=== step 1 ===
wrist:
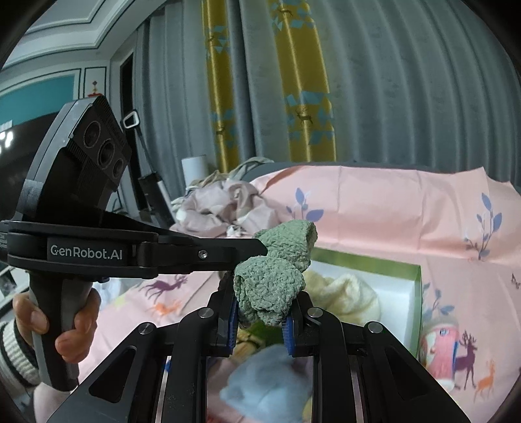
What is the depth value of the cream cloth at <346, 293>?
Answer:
~9.6 inches.
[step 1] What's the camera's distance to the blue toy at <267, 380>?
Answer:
~5.6 inches.
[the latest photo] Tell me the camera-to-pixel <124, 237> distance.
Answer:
~2.4 inches.
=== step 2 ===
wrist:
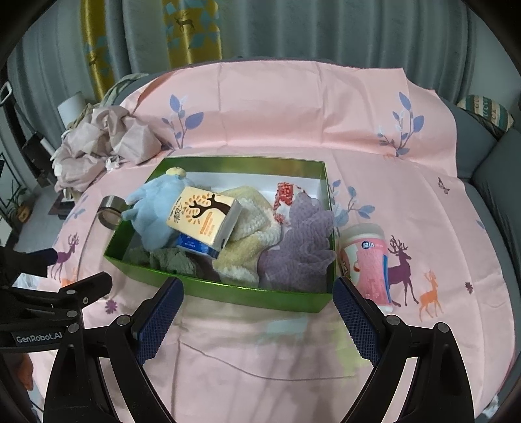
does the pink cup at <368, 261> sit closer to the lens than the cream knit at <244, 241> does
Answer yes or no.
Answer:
Yes.
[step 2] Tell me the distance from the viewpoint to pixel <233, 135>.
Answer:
~18.6 inches.
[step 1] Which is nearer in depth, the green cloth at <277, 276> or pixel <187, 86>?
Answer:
The green cloth at <277, 276>.
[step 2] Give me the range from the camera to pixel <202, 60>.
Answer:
~24.7 inches.
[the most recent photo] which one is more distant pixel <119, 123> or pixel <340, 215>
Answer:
Pixel <119, 123>.
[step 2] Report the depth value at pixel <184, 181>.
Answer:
~9.2 inches.
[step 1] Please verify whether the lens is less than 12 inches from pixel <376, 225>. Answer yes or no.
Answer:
No.
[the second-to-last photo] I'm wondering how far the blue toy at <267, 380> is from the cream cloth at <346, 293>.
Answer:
~6.2 inches.
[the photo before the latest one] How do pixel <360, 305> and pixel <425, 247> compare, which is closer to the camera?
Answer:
Pixel <360, 305>.
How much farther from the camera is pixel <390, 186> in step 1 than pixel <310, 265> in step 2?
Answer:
10.7 inches.
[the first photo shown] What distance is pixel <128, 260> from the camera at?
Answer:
~2.5 inches.
